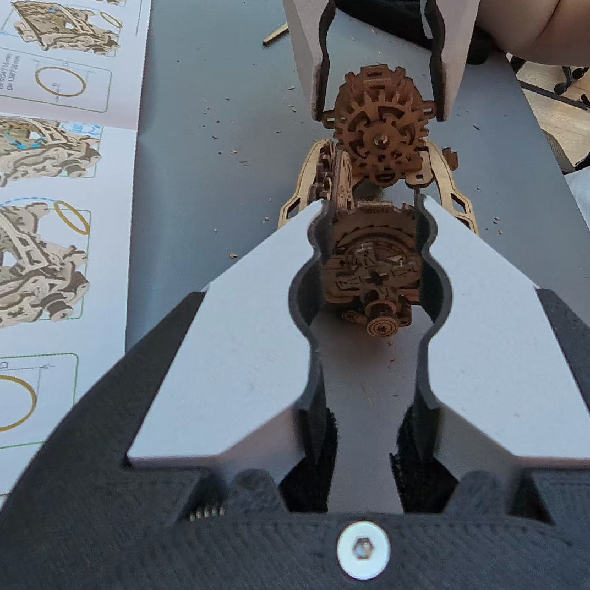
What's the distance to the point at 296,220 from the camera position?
4.7 inches
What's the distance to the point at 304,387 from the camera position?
3.0 inches
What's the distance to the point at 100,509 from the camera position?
2.7 inches
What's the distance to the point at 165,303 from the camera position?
7.3 inches
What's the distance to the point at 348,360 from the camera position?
7.6 inches
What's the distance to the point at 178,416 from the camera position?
3.0 inches
